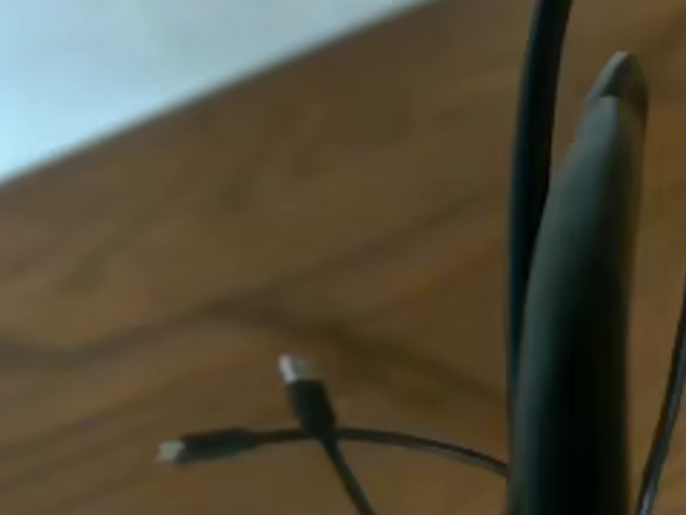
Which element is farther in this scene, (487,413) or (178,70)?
(178,70)

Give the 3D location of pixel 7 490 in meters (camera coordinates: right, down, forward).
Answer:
(-0.130, 0.093, 0.395)

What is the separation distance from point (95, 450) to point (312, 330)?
0.099 m

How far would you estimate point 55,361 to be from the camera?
0.414 meters

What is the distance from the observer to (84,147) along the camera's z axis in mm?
452

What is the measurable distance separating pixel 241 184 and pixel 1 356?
123 millimetres

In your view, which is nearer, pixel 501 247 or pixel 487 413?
pixel 487 413

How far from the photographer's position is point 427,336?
16.22 inches

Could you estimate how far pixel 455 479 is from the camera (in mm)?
387

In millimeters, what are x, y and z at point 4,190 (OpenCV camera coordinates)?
(-146, -29, 445)

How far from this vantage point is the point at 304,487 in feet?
1.275

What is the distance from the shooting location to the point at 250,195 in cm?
44.1

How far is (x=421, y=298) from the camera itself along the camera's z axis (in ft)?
1.374

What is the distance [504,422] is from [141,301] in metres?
0.165

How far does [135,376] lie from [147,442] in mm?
29

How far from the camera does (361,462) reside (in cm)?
39.2

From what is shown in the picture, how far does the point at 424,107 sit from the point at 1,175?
19.2cm

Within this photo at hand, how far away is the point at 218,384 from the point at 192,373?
0.040 ft

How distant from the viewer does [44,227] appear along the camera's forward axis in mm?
438

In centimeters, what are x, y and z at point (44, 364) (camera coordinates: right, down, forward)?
(-12.1, 4.5, 41.4)
